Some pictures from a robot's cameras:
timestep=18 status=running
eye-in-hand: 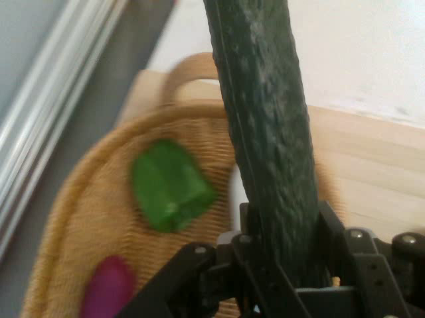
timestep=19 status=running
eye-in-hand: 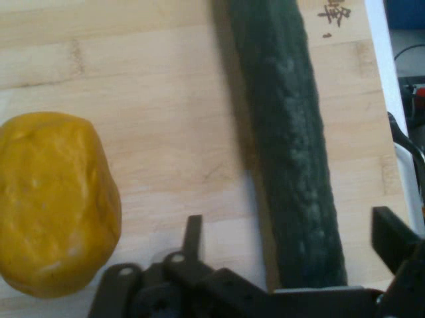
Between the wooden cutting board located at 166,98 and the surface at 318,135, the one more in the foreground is the surface at 318,135.
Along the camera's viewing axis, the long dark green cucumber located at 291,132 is 8 inches out.
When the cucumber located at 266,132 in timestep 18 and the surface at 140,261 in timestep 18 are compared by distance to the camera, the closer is the cucumber located at 266,132 in timestep 18.
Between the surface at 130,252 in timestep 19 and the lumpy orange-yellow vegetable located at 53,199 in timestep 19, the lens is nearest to the lumpy orange-yellow vegetable located at 53,199 in timestep 19.
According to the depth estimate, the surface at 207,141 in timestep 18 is 16 inches from the camera.
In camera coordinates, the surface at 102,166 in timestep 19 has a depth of 8 inches.
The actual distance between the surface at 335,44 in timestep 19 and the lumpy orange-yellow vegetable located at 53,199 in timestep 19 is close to 7 inches.
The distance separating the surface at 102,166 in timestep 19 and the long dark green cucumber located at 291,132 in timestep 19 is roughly 4 inches.
